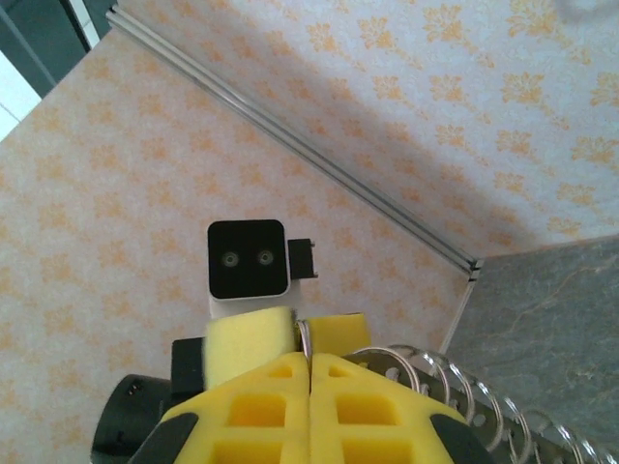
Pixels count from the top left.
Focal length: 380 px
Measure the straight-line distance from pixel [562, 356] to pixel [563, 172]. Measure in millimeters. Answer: 259 mm
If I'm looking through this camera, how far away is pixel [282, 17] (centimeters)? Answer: 56.2 cm
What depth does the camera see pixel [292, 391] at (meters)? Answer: 0.071 m
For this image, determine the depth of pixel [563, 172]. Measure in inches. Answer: 20.8 in
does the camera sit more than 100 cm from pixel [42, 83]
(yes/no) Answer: yes
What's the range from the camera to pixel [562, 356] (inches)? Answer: 20.7 in
